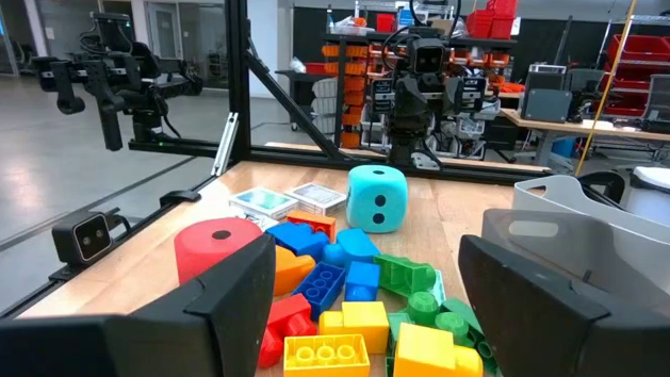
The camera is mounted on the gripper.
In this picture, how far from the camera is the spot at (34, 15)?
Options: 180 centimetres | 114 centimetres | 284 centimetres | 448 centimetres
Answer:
448 centimetres
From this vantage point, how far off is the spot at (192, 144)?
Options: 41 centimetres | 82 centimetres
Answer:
82 centimetres
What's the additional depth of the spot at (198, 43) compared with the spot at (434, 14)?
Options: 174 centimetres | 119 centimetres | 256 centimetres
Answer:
256 centimetres
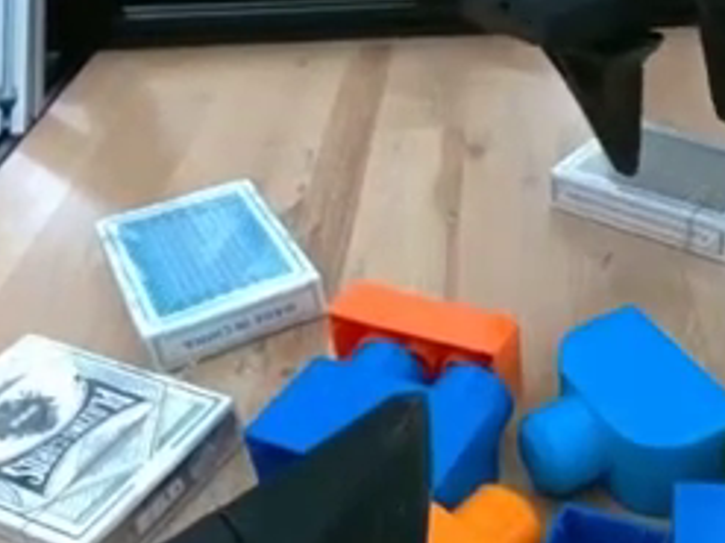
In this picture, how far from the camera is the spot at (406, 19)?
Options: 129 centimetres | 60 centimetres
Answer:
60 centimetres
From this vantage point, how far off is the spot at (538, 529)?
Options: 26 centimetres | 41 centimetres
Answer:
26 centimetres
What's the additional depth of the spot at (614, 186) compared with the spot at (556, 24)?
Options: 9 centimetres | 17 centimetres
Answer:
9 centimetres
